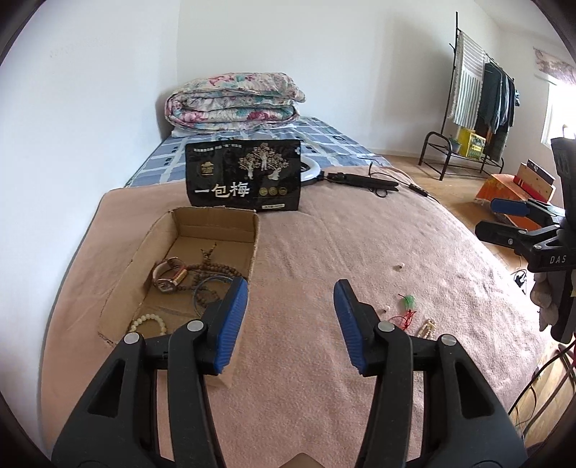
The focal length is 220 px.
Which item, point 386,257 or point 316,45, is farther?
point 316,45

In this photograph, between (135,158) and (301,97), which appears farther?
(301,97)

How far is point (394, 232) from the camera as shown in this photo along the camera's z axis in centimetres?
43.7

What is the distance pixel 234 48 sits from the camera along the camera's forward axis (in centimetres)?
111.9

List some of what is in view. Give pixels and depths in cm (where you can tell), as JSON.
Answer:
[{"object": "black snack bag", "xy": [244, 176], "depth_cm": 43.3}, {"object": "clothes rack", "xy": [478, 104]}, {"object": "open cardboard box", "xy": [253, 230]}, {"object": "watch", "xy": [167, 275]}, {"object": "cream bead bracelet", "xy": [149, 322]}, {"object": "folded quilt", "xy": [234, 100], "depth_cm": 98.5}]

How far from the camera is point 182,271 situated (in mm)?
289

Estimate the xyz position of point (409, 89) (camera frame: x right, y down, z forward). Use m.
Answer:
(1.121, -1.282, 1.553)

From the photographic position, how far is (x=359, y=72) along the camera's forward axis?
1412 mm

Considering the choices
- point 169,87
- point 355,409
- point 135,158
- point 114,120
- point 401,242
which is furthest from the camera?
point 169,87

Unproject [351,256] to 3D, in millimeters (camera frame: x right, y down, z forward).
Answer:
(109, 51, 376)

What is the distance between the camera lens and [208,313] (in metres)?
0.08

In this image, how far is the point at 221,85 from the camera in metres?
0.89

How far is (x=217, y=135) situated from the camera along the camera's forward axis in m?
1.01

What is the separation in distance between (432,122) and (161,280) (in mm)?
2555

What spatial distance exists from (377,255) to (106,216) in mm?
613

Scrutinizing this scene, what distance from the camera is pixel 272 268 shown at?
346 mm

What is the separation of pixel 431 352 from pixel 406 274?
0.32 meters

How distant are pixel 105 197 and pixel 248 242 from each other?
1.466 ft
